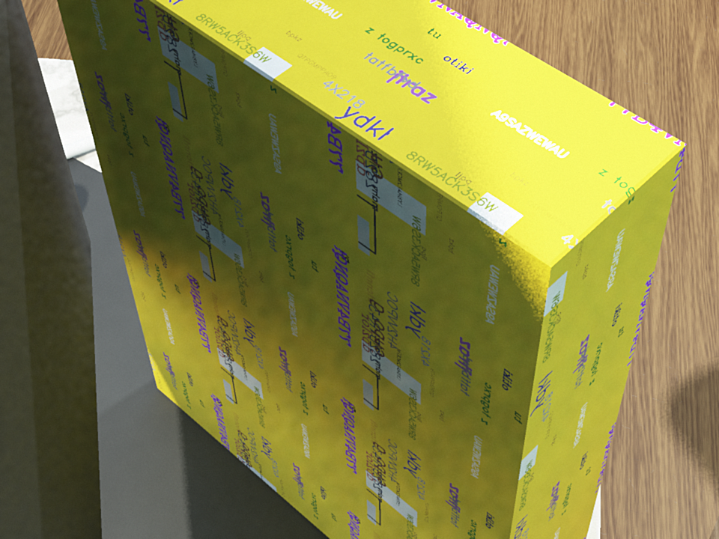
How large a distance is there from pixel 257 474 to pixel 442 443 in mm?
183

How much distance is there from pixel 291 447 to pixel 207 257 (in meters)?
0.10

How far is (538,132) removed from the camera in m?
0.34

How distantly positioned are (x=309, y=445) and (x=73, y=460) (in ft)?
0.41

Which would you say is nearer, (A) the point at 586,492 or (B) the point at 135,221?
(A) the point at 586,492

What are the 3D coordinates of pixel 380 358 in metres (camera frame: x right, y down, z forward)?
(0.007, 0.029, 0.414)

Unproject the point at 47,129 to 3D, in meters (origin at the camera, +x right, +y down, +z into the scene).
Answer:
(-0.112, -0.050, 0.452)

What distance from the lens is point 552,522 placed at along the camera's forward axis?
0.46 m

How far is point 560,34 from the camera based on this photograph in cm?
189.8

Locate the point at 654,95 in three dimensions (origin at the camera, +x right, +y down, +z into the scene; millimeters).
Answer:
(423, -250, 1810)

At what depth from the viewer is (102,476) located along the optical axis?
1.912ft

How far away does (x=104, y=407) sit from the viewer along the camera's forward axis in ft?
1.99

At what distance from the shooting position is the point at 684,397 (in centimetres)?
148.4

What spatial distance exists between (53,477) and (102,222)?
33.2cm

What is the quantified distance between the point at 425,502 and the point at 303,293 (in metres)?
0.09

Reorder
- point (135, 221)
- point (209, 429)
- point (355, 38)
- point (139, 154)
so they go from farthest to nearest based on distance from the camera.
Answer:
point (209, 429) > point (135, 221) > point (139, 154) > point (355, 38)

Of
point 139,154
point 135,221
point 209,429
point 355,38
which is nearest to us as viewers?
point 355,38

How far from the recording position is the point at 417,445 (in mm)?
433

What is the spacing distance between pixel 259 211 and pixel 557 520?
160mm

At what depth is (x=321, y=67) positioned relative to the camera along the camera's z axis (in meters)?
0.36

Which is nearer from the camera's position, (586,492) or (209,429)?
(586,492)

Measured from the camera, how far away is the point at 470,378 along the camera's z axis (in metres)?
0.38
